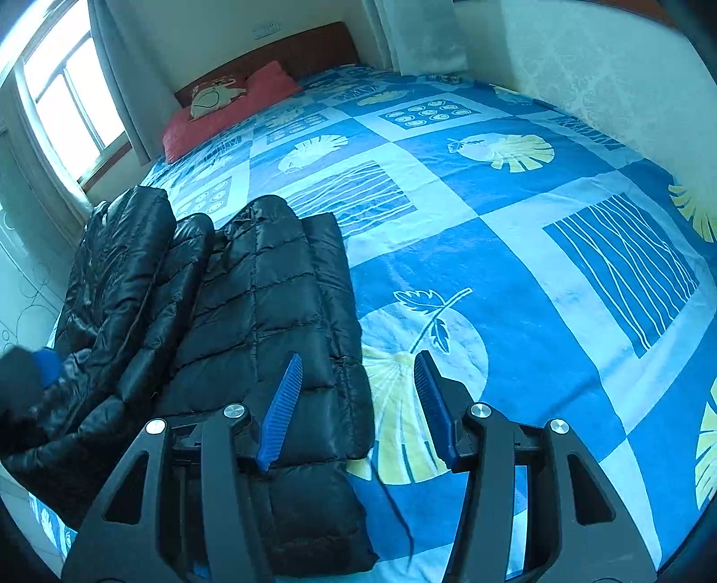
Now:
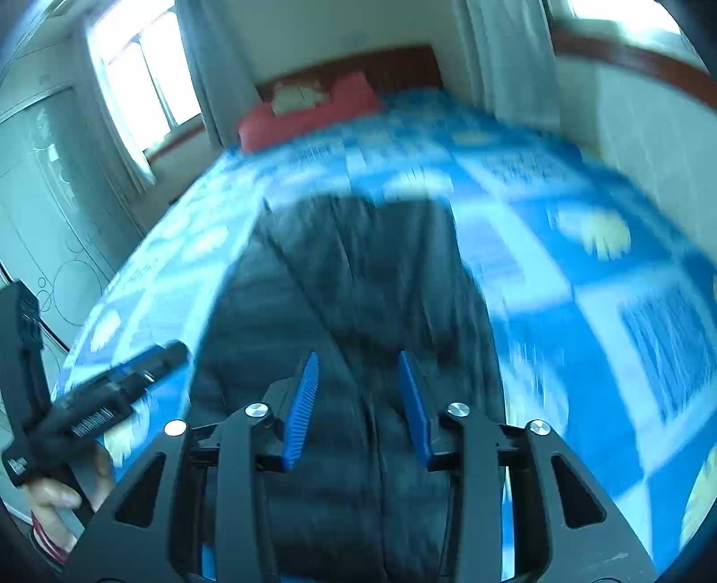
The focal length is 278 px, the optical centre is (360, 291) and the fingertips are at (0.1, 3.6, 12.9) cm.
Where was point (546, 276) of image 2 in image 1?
[442, 203]
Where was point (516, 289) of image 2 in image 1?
[404, 224]
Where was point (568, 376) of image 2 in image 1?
[483, 312]
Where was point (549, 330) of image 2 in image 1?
[451, 262]
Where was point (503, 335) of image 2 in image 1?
[385, 278]
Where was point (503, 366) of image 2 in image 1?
[388, 312]
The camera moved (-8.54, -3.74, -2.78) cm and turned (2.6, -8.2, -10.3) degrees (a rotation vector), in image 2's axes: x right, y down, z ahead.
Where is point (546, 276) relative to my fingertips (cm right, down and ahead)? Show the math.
In image 1: (442, 203)
Lens distortion: too large to triangulate
Estimated depth ≈ 27.0 cm
Right of the camera ≈ 21.6 cm
Down from the camera ≈ -1.8 cm
Offset = (right, down, depth) − fingertips = (21.6, -1.8, 27.0) − (0.1, 3.6, 12.9) = (21.5, -5.4, 14.1) cm
Would closing now pinch that exact spot? no
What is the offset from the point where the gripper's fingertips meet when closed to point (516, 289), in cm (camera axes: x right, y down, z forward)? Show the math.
In image 1: (404, 224)
Lens distortion: too large to triangulate
Estimated depth ≈ 27.2 cm
Right of the camera ≈ 17.2 cm
Down from the camera ≈ -0.2 cm
Offset = (right, down, depth) − fingertips = (17.2, -0.2, 27.2) − (0.1, 3.6, 12.9) = (17.1, -3.8, 14.3) cm
Would closing now pinch that exact spot? no
